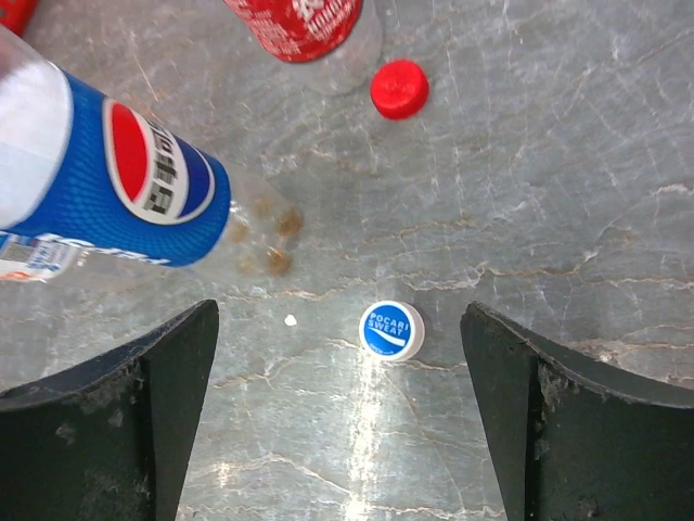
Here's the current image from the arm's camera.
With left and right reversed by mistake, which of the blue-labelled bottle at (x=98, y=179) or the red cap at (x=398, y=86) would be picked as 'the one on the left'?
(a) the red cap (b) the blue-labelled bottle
(a)
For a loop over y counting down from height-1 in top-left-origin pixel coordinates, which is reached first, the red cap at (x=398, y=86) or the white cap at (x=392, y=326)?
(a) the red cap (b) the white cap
(b)
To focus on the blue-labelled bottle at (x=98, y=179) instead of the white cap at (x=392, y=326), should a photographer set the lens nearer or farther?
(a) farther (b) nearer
(b)
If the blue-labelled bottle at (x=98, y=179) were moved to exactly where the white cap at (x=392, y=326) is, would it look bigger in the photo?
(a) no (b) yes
(a)
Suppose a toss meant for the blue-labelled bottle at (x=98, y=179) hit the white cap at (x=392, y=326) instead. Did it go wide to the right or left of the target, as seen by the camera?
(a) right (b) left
(a)
